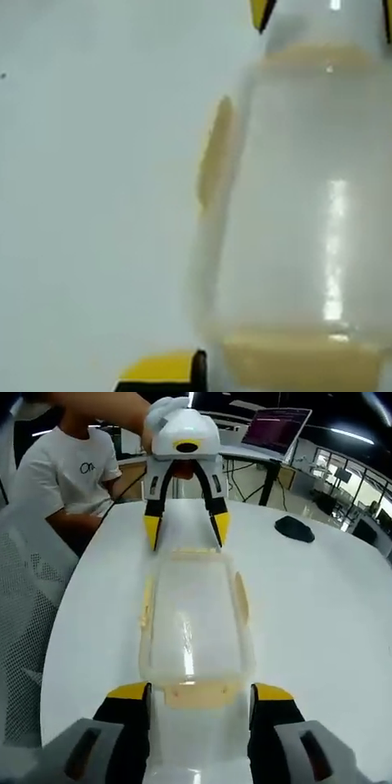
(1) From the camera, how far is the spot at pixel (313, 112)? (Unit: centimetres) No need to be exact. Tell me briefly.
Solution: I'd say 20 cm.
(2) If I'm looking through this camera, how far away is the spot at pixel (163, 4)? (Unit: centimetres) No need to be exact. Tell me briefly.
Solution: Maybe 35 cm.
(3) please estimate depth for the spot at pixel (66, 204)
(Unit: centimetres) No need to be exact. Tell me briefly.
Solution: The camera is 23 cm from the spot at pixel (66, 204).
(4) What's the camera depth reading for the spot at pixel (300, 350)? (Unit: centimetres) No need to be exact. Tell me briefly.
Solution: It's 13 cm away.
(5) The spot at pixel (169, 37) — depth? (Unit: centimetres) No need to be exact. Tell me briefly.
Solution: The camera is 30 cm from the spot at pixel (169, 37).
